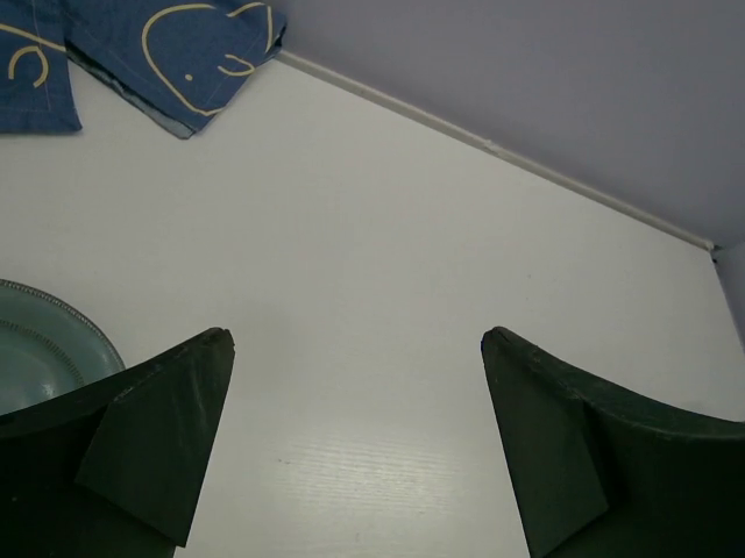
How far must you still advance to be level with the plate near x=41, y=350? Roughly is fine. Something like 79 millimeters.
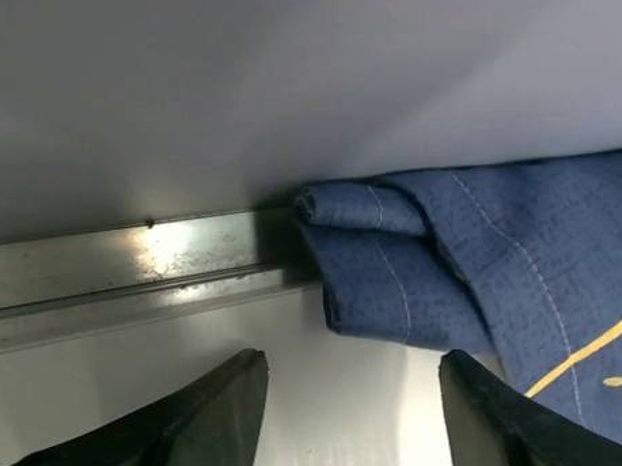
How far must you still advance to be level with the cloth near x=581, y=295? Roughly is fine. Something like 25 millimeters.
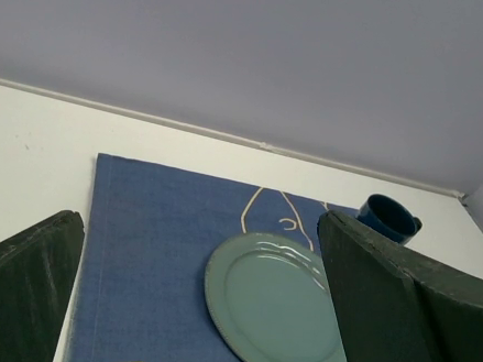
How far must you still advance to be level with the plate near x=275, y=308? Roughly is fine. Something like 123 millimeters.
